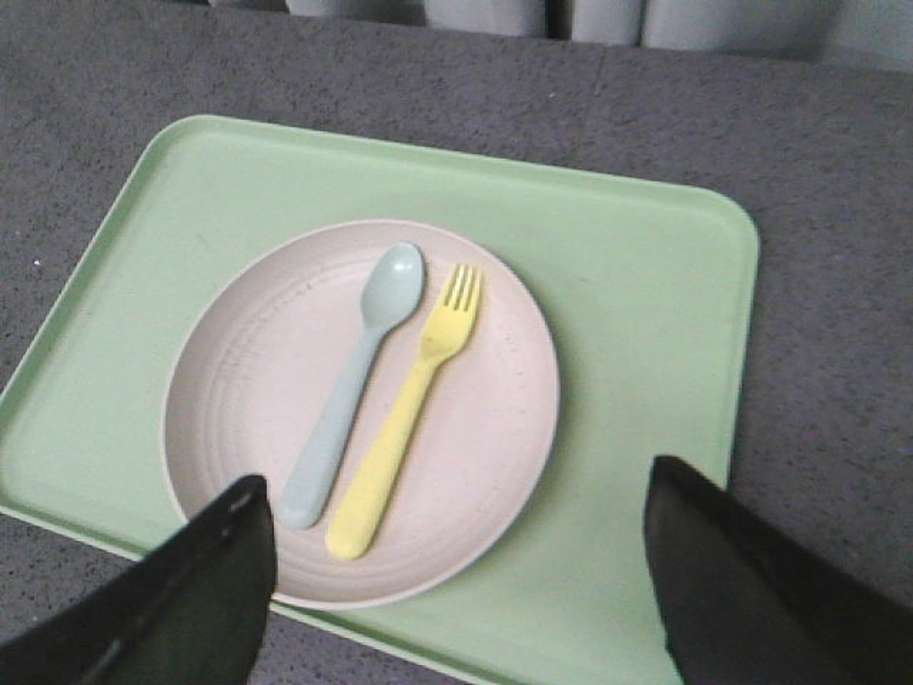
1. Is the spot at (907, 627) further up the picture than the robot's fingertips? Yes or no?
no
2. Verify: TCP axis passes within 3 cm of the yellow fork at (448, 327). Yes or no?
no
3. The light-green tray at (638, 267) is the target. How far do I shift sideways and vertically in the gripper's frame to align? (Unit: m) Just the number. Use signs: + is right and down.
[0.096, 0.034]
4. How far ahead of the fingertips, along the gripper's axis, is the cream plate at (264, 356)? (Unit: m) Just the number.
0.261
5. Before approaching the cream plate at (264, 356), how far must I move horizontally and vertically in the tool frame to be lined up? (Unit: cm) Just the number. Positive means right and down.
[-10.9, 8.2]
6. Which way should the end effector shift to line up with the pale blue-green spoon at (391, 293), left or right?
left
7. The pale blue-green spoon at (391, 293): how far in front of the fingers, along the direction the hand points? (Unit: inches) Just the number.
10.8
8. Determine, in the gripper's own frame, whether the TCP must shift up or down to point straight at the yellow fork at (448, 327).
down
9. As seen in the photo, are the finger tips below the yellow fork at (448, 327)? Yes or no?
yes
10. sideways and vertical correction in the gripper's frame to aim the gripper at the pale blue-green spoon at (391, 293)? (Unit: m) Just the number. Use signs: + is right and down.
[-0.039, 0.049]
